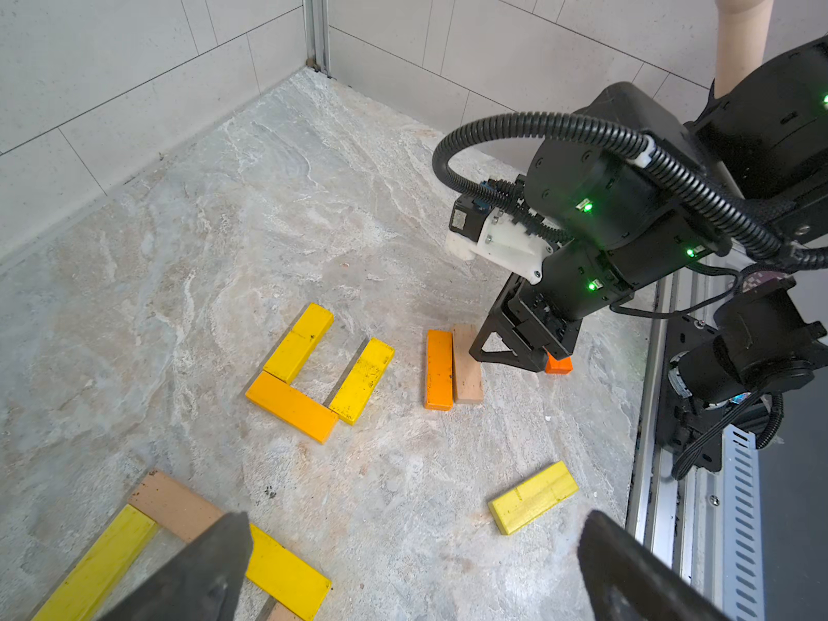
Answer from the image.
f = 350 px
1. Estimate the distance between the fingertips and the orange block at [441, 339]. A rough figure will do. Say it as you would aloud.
thirty-one centimetres
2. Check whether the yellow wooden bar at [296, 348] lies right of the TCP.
no
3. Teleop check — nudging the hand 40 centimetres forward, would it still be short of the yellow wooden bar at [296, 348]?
no
